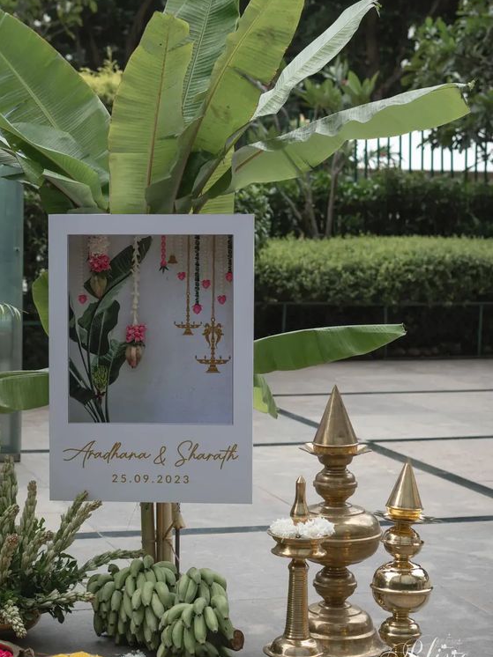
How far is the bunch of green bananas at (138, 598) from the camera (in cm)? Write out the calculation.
Edges: (147, 556), (148, 652)
Actual span ≈ 30.5 cm
Apparent span = sqrt((148 - 147)^2 + (652 - 556)^2) = 96 px
Focal length ≈ 1210 px
Depth = focal length * actual span / apparent span = 1210 * 30.5 / 96 = 384.4 cm
